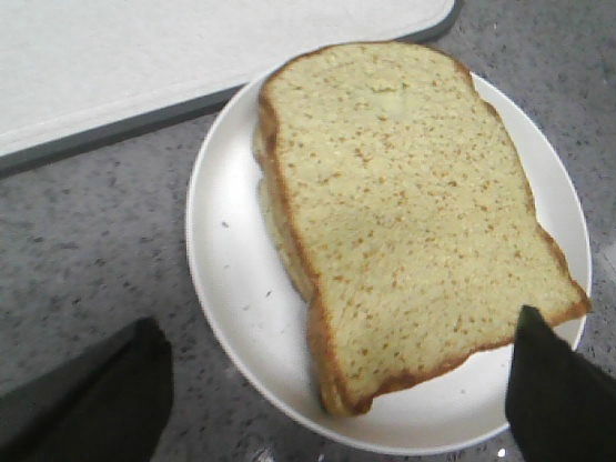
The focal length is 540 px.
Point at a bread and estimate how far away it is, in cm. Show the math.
Pixel: (415, 249)
Opposite edges: (321, 50), (461, 364)
Apparent size = sqrt((461 - 321)**2 + (364 - 50)**2) = 344 px
Real size ~ 13.5 cm
Distance from the camera = focal length * real size / apparent size = 540 * 13.5 / 344 = 21.2 cm
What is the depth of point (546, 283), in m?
0.224
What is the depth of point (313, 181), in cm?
20.3
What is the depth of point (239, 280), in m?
0.217
